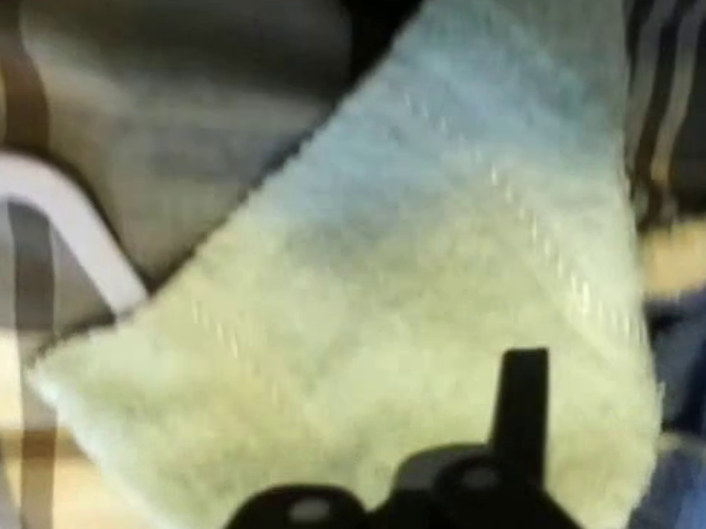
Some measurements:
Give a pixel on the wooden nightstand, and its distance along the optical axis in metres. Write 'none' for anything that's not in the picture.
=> none
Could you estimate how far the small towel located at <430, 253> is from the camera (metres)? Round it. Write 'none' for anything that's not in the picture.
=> approx. 0.28 meters
